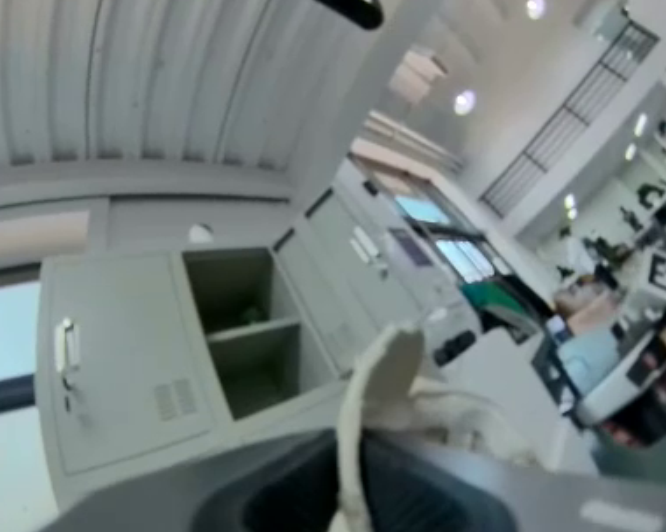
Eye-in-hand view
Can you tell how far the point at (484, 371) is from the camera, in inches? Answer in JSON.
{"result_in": 29.1}

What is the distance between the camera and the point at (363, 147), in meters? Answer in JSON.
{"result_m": 4.329}

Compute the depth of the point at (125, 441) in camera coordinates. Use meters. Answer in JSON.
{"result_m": 0.297}

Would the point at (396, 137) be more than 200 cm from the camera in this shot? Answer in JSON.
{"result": true}

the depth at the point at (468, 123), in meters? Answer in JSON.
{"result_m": 5.479}

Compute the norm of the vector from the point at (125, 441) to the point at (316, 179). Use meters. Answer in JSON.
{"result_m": 1.718}

